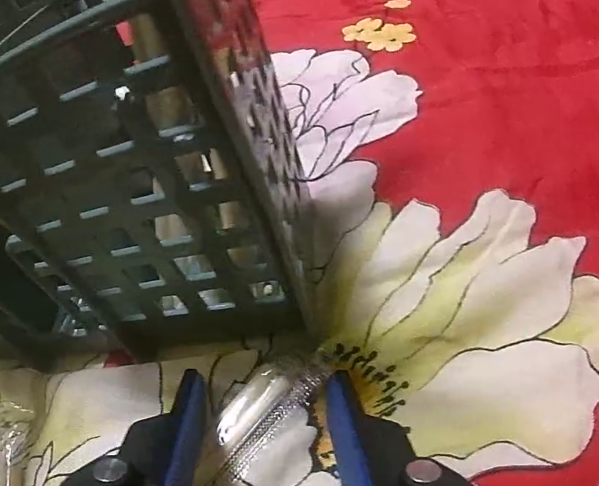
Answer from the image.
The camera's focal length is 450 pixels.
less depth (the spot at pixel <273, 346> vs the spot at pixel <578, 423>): The spot at pixel <578, 423>
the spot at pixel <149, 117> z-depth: 8 centimeters
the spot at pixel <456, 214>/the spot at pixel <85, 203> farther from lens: The spot at pixel <456, 214>
